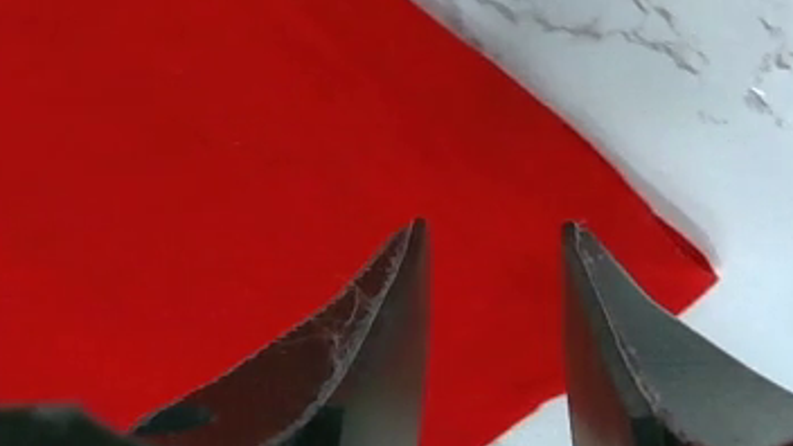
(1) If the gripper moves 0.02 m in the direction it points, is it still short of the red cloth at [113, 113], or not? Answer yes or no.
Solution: Yes
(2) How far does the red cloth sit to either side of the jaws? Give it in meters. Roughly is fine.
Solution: 0.08 m left
